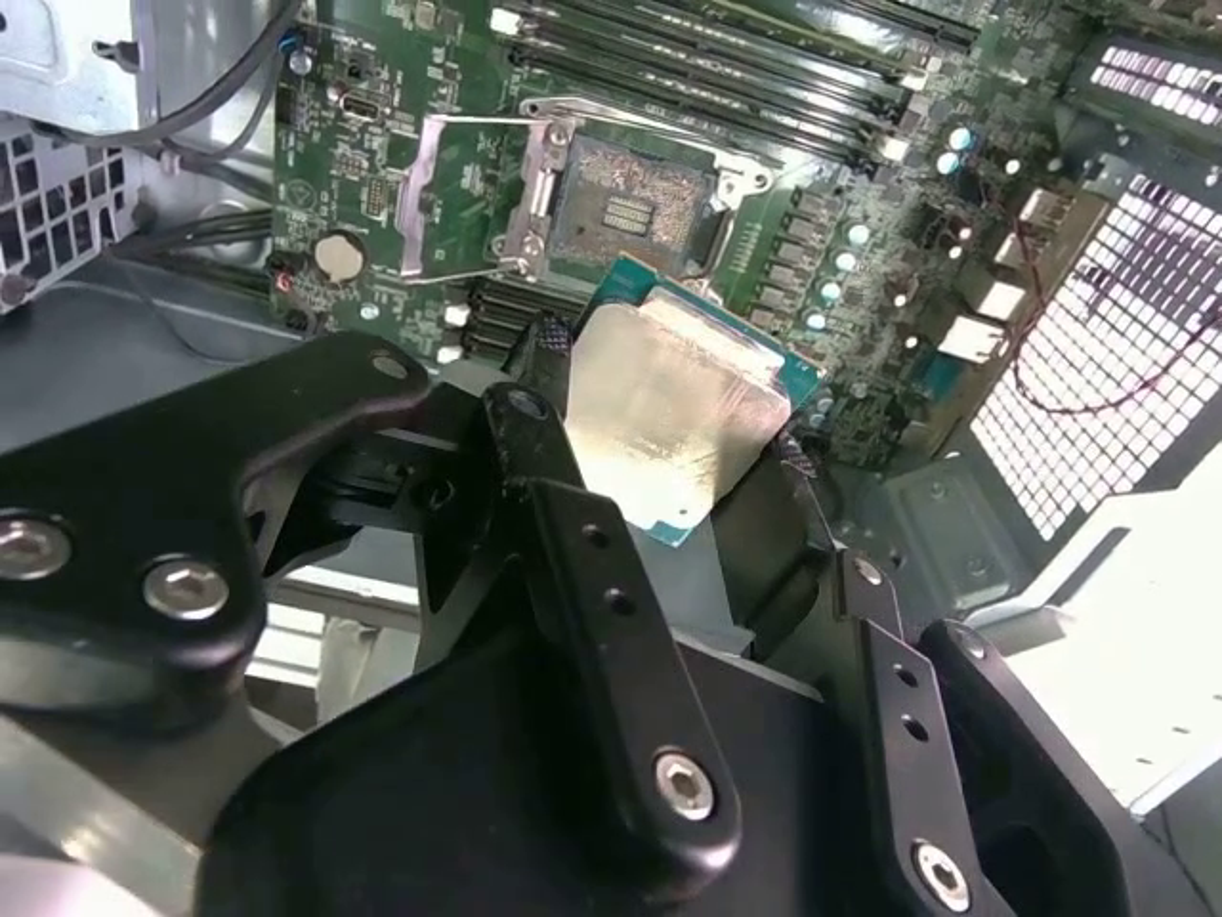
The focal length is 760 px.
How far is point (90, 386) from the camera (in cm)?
27.5
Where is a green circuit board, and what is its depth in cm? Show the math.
Position in the image: (846, 237)
Opposite edges: (275, 233), (990, 233)
Apparent span = 990 - 275 = 715 px
Physical span ≈ 29.7 cm
Distance from the camera = focal length × physical span / apparent span = 760 × 29.7 / 715 = 31.6 cm
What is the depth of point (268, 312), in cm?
34.7
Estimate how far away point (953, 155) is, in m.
0.287
